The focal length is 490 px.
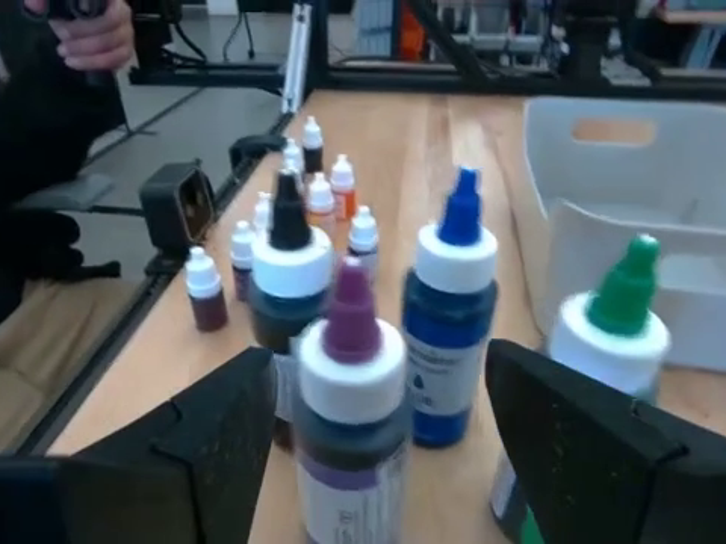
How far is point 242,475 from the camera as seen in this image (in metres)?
0.08

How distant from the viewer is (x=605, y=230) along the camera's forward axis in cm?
22.3

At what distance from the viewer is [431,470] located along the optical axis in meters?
0.20

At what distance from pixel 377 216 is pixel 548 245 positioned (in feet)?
0.52

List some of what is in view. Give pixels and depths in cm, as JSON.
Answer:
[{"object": "purple-topped bottle", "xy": [347, 401], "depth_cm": 12.2}, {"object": "blue-topped bottle", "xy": [449, 309], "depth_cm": 17.1}, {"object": "green-topped bottle", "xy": [614, 336], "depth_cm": 12.9}, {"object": "black-topped bottle", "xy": [289, 272], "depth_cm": 16.1}]

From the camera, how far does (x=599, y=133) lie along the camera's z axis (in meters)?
0.42

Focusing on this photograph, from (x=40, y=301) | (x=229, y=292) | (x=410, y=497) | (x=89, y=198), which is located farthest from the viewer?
(x=89, y=198)

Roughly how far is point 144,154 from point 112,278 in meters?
2.26

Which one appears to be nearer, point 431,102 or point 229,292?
point 229,292

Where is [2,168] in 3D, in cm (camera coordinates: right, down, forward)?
(-47.4, -13.6, 61.3)

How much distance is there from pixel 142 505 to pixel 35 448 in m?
0.21

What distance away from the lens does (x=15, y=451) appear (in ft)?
0.67

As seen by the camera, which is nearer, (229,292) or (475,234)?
(475,234)

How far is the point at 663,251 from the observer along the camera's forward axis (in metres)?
0.22

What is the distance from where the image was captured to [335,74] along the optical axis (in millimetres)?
691

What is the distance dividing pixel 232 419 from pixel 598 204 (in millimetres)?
399

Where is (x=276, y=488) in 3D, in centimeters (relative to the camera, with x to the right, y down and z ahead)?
(-3.5, 8.7, 19.5)

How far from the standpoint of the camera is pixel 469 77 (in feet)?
2.19
